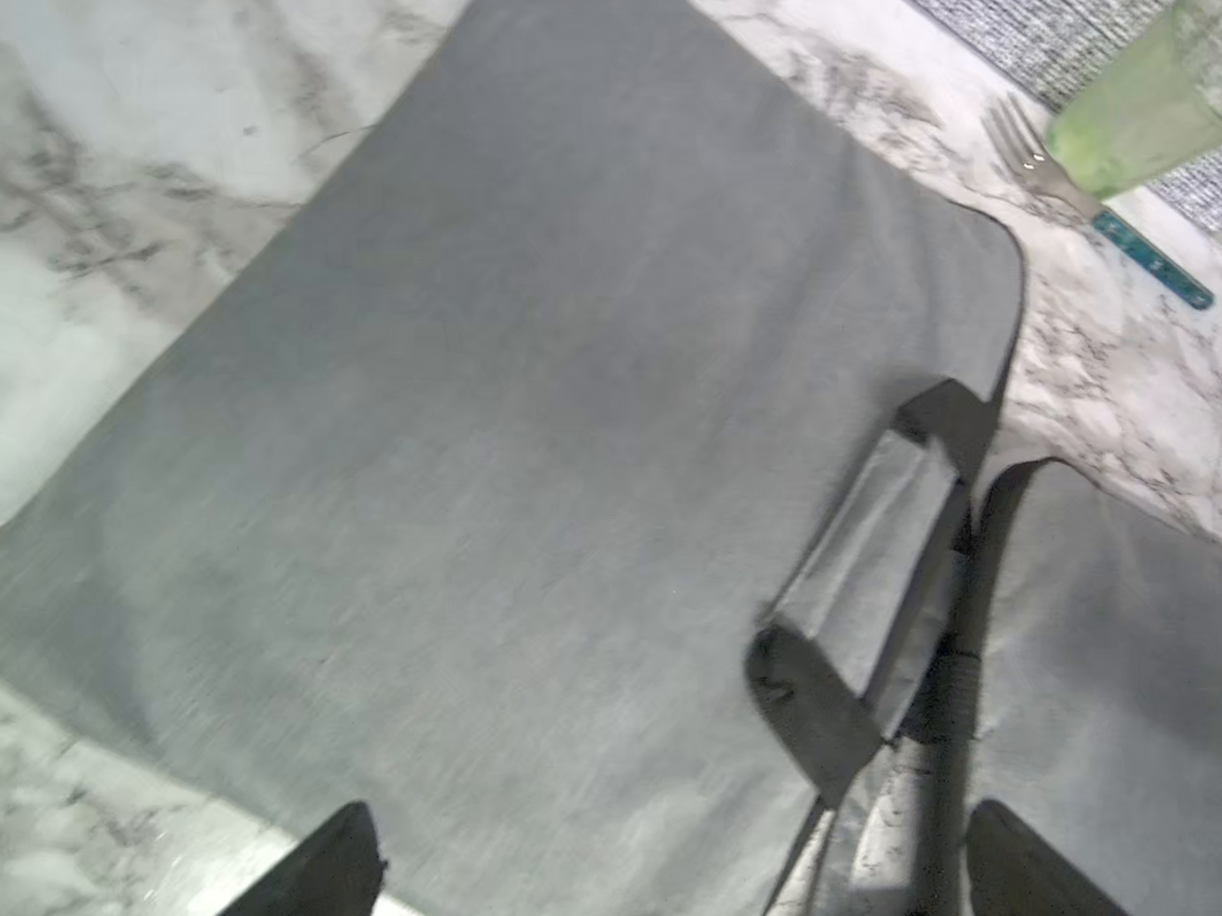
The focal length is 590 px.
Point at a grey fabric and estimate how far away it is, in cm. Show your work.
Pixel: (406, 561)
Endpoints: (238, 279), (880, 637)
Apparent size = sqrt((880 - 238)^2 + (637 - 279)^2) = 735 px
Physical size: about 27.9 cm
Depth = focal length * physical size / apparent size = 590 * 27.9 / 735 = 22.4 cm
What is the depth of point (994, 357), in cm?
30.2
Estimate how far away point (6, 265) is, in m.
0.23
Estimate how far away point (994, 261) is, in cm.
32.0
